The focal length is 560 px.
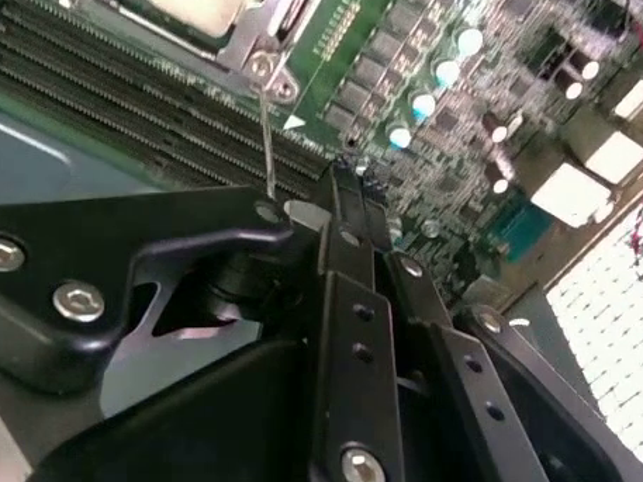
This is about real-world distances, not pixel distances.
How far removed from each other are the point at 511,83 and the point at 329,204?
10.4 cm

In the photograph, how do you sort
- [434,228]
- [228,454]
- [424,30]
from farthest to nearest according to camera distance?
[434,228]
[424,30]
[228,454]

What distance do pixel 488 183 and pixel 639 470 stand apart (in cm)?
14.8

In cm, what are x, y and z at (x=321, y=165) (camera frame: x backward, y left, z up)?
(-22.0, 0.0, 3.0)

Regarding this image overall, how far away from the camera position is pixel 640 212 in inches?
7.29

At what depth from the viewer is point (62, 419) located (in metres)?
0.07

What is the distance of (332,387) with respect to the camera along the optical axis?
0.07 m

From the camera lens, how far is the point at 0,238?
7.3cm

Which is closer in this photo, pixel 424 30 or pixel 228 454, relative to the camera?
pixel 228 454

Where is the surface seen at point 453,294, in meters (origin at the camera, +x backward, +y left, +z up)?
(-0.251, -0.059, -0.024)

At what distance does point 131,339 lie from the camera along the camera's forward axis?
0.09m

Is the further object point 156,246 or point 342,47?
point 342,47

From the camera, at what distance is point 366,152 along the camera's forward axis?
0.716ft

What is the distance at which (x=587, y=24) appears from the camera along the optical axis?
19.0 centimetres

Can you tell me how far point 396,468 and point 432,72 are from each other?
16.2 cm

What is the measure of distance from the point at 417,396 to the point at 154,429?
0.144ft

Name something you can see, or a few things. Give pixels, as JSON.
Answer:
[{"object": "thin wire locking lever", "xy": [266, 132]}]

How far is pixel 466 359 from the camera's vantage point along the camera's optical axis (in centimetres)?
9.4
